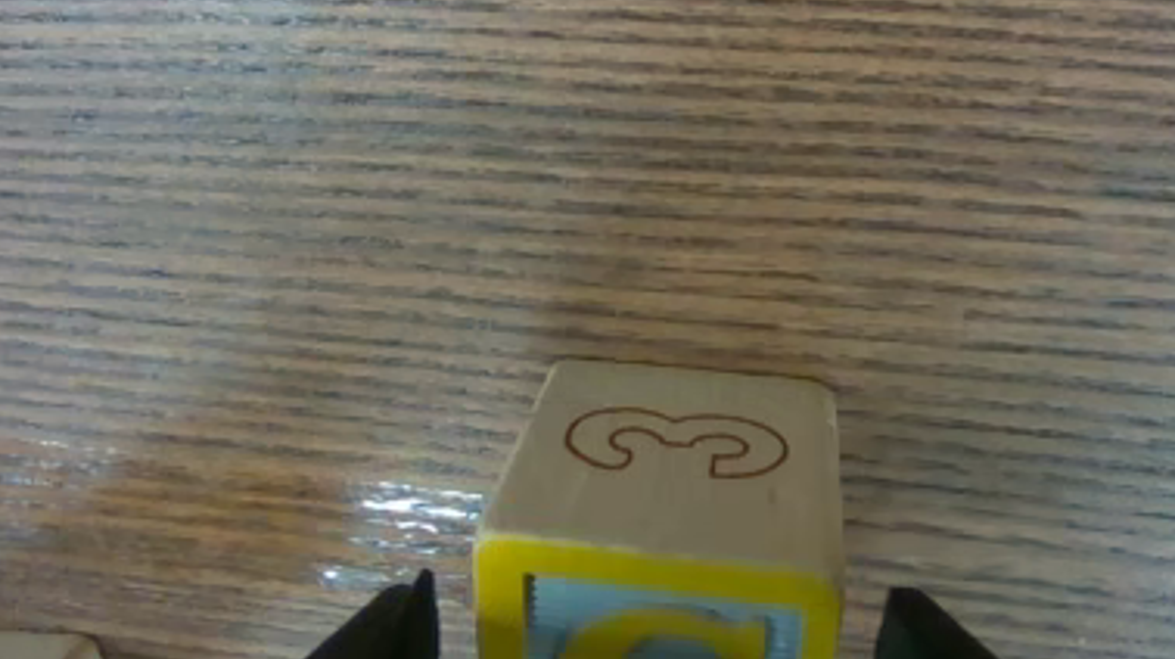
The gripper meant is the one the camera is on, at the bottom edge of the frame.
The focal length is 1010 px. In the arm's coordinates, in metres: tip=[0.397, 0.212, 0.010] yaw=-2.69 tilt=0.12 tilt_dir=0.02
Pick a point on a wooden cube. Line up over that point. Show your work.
Wooden cube: at (660, 533)
Where the gripper would land: (653, 634)
Gap right in the picture ≈ 0.002 m
Gap up in the picture ≈ 0.017 m
Picture right, in the arm's axes = (cos(yaw), sin(yaw)) = (cos(-2.69), sin(-2.69)) = (-0.900, -0.436)
Picture up, in the arm's axes = (-sin(yaw), cos(yaw)) = (0.436, -0.900)
Move = gap right × picture right + gap up × picture up = 0.002 × (-0.900, -0.436) + 0.017 × (0.436, -0.900) = (0.006, -0.016) m
Target = tip + move = (0.397, 0.212) + (0.006, -0.016) = (0.403, 0.196) m
Length of the move = √(0.006² + (-0.016)²) = 0.017 m
Lined up to begin with (within 0.02 m)? 0.017 < 0.02, so yes
